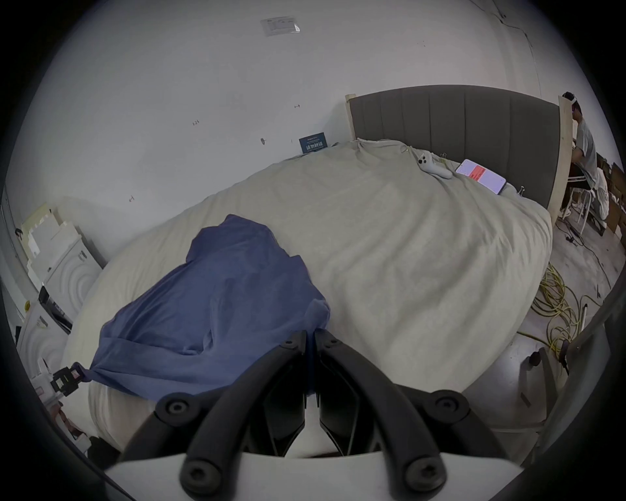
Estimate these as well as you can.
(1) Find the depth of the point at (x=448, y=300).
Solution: Around 7.9 in.
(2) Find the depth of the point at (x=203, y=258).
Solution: Around 15.3 in.
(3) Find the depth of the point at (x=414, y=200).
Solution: Around 15.3 in.
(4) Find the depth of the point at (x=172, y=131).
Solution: Around 29.1 in.
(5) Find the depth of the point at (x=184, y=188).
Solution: Around 37.5 in.
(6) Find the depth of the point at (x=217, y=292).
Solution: Around 11.9 in.
